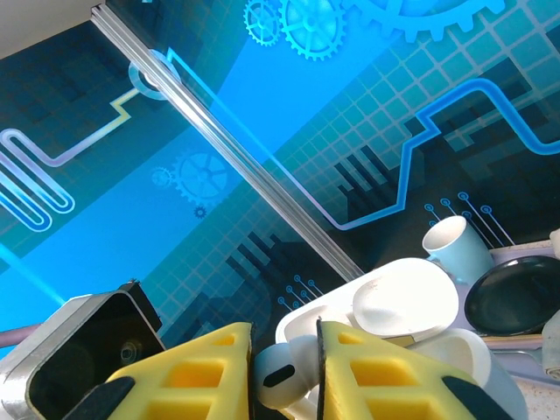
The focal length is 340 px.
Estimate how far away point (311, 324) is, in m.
0.111
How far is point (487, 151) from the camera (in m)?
0.519
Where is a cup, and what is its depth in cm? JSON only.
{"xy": [451, 242], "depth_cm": 54.8}
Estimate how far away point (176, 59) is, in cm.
81.5
